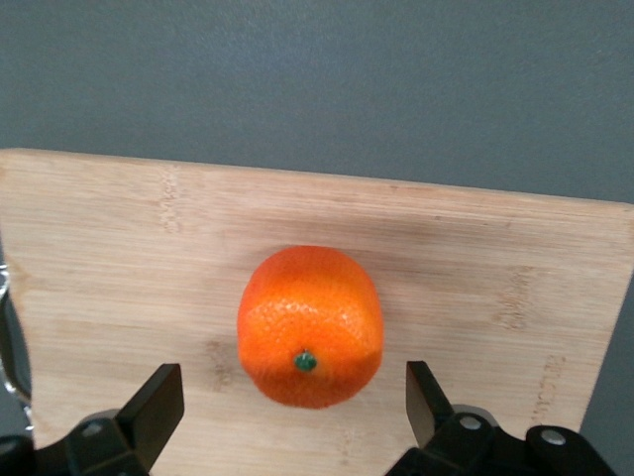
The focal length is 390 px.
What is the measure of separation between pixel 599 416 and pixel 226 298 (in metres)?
0.237

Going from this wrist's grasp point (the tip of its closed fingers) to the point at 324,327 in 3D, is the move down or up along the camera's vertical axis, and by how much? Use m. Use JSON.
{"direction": "up", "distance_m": 0.029}

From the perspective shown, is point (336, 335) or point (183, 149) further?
point (183, 149)

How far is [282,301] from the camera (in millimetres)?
152

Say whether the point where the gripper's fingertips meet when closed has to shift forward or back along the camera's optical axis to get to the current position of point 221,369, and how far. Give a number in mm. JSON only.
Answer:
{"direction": "forward", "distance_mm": 55}

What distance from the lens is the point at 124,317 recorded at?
0.212m

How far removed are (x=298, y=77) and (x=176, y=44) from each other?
0.200ft

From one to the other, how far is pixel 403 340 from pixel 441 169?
9.4 centimetres

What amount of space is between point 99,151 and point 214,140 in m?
0.061

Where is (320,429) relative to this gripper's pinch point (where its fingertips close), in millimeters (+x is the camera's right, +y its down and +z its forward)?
(11, 50, 65)

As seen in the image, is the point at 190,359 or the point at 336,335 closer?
the point at 336,335

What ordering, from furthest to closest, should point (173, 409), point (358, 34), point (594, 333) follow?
point (594, 333), point (358, 34), point (173, 409)

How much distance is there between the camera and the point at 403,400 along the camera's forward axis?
221mm

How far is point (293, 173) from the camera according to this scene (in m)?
0.190

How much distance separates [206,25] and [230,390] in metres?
0.194

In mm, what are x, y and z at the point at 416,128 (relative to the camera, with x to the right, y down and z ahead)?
(48, -57, 192)

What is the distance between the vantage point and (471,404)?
0.220 metres

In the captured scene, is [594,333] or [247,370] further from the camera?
[594,333]

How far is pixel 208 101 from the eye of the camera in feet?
0.627

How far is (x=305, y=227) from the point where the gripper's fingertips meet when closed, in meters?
0.076

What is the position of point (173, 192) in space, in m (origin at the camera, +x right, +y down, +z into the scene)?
(-0.073, -0.025, 0.192)

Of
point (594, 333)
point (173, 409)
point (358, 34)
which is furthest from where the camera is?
point (594, 333)

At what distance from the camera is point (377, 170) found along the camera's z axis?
0.649 ft

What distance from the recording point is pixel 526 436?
9.9cm

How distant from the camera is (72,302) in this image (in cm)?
21.1

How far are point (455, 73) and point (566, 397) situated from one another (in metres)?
0.189

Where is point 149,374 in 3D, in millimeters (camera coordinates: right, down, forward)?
(-99, 77, 222)
